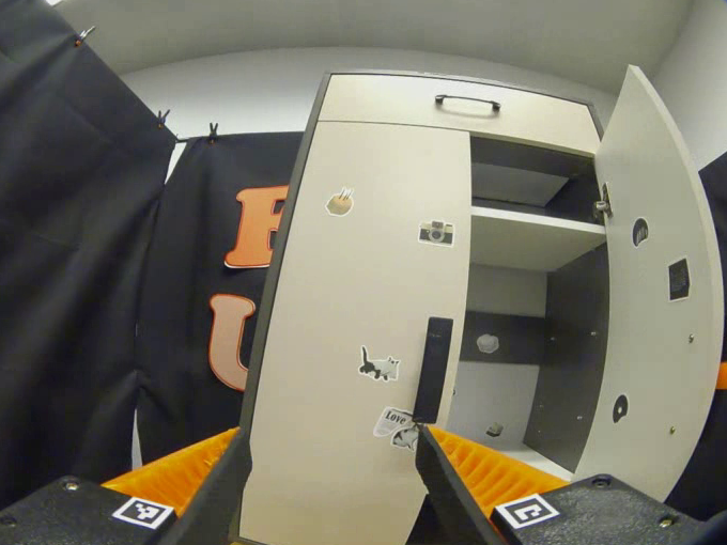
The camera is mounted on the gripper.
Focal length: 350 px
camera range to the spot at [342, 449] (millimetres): 408
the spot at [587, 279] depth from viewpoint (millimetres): 542
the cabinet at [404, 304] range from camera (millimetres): 450
